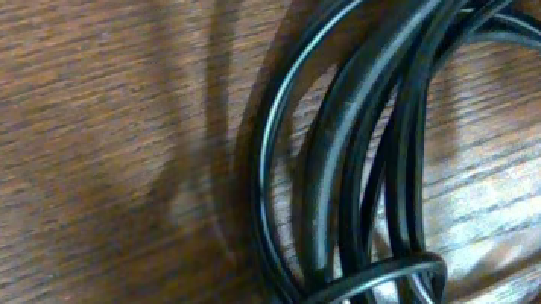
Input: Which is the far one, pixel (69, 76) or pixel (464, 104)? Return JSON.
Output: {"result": "pixel (464, 104)"}
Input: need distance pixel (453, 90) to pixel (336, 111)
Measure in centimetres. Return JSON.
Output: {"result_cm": 3}
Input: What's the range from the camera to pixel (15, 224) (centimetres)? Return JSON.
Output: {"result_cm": 8}
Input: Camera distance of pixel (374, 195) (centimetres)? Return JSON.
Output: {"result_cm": 10}
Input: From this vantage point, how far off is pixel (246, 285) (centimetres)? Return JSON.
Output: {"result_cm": 10}
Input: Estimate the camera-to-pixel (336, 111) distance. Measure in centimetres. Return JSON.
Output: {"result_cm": 9}
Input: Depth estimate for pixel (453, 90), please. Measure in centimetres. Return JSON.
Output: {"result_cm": 11}
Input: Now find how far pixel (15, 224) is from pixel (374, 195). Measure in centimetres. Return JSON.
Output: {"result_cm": 7}
